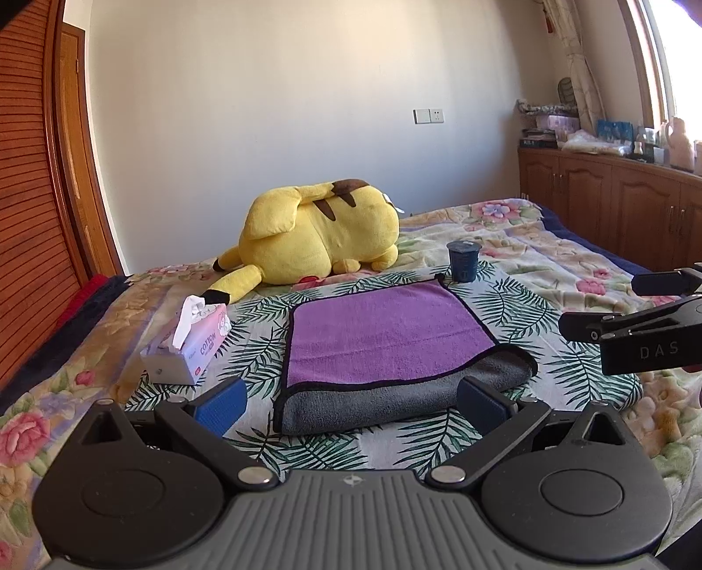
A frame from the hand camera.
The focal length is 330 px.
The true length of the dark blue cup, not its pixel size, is 8 cm.
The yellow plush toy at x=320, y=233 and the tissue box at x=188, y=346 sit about 42 cm from each other.
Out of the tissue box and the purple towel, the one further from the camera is the purple towel.
